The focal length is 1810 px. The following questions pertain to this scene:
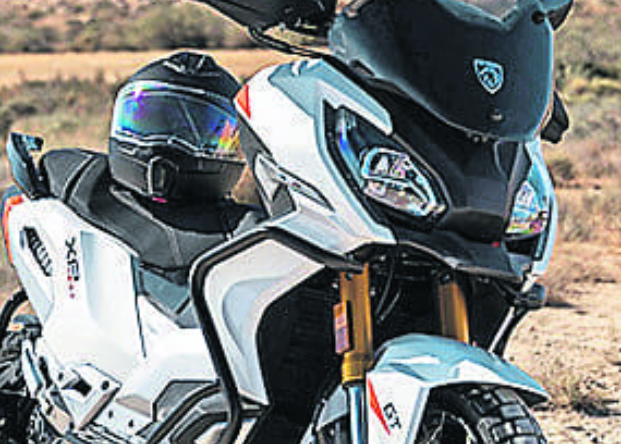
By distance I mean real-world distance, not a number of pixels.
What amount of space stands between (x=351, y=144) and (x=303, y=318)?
1.90ft

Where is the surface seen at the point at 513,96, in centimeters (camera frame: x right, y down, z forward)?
(47, -29, 419)

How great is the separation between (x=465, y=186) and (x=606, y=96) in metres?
29.5

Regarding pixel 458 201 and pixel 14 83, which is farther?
pixel 14 83

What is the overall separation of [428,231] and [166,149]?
4.13 feet

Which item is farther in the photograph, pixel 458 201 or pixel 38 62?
pixel 38 62

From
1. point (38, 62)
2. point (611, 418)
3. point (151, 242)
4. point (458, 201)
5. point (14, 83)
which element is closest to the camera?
point (458, 201)

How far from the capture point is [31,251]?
5.48 meters

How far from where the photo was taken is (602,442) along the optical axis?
828 cm

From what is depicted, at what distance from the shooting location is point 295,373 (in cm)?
452

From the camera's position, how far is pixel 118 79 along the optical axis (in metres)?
43.1

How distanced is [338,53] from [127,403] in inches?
48.1

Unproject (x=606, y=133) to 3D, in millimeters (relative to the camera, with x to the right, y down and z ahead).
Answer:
(3976, -1190, 24130)

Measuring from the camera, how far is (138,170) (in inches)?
202

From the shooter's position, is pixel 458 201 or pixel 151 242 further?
pixel 151 242

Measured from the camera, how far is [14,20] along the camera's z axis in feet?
267

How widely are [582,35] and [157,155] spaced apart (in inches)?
1637

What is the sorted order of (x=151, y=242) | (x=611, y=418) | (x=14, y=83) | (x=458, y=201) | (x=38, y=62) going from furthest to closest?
(x=38, y=62) > (x=14, y=83) > (x=611, y=418) > (x=151, y=242) > (x=458, y=201)

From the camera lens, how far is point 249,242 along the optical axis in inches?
170

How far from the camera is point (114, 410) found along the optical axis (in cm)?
493

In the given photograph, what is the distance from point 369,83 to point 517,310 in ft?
2.34

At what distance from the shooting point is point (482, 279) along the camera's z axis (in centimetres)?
427

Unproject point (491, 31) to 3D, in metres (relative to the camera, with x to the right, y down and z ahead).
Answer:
(0.42, -0.45, 4.25)
